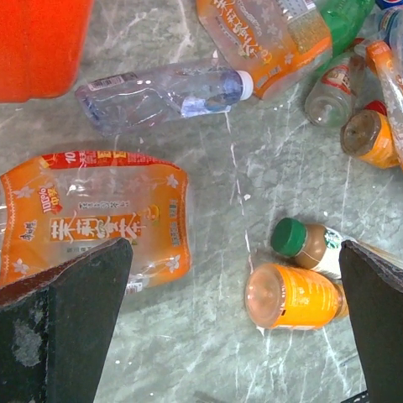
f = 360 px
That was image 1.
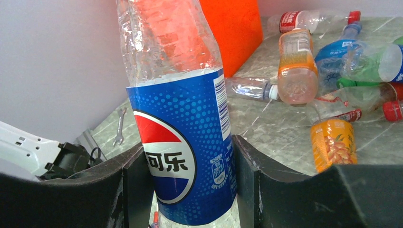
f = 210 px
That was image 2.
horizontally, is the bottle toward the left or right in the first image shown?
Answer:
left
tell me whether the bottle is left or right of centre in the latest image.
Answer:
right
